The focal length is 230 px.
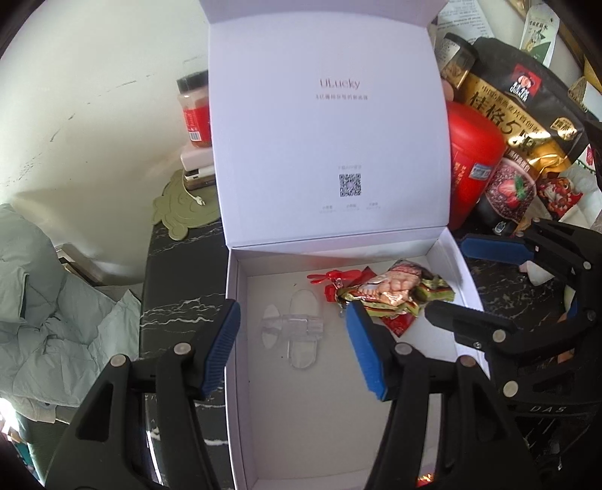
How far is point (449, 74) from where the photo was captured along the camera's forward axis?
0.203m

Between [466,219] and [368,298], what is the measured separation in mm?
237

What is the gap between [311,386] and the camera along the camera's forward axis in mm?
177

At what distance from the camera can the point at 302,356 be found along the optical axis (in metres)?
0.194

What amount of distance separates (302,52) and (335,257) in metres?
0.198

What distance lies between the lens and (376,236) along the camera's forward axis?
0.681 ft

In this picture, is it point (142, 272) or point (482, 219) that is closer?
point (482, 219)

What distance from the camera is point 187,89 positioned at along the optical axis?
0.724ft

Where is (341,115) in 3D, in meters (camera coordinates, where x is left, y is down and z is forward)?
(-0.038, -0.103, 0.167)

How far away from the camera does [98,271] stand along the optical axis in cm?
54.6

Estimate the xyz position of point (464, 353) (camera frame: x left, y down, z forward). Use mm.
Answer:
(-172, 113, 165)

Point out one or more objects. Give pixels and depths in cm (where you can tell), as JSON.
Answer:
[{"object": "white box", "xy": [241, 377], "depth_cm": 16.5}, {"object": "clear-handled red fan", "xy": [335, 277]}]

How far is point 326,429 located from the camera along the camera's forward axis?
0.499ft

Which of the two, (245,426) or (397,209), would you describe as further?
(397,209)

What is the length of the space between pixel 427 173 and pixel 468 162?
55 mm

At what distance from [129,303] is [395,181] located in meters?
0.612

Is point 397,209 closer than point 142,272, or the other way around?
point 397,209

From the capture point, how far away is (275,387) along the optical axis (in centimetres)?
17.7
